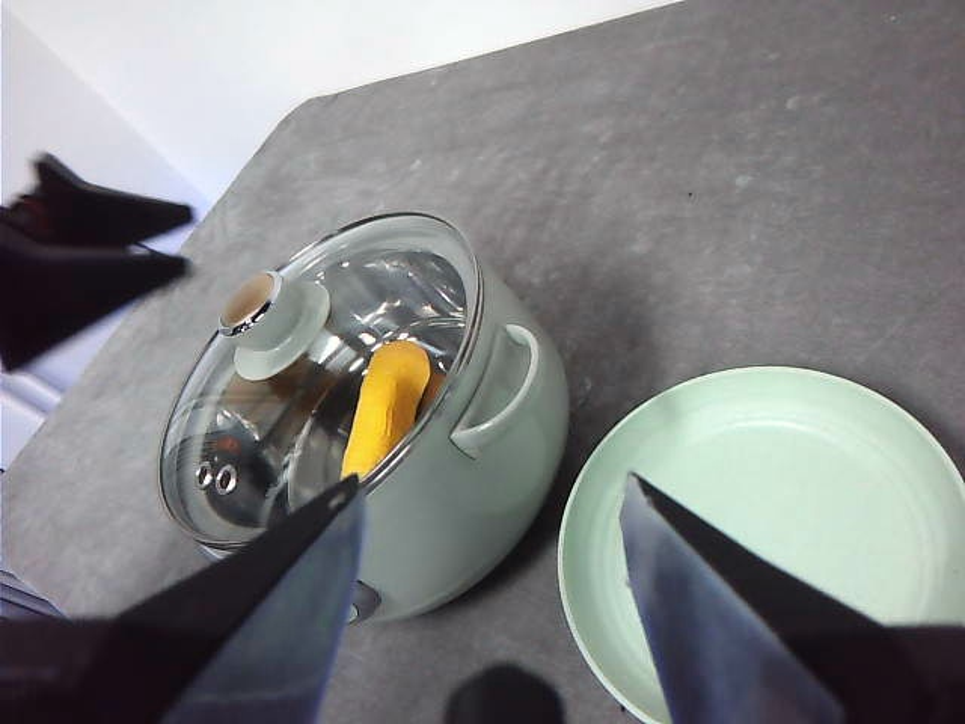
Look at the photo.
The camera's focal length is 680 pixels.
In the left-right direction, how far is the yellow corn cob at (385, 403) from the fingers? Reply in plain English. Probably 7.1 centimetres left.
What forward advance puts the fingertips level with the yellow corn cob at (385, 403)? Reply in plain English. About 29.0 centimetres.
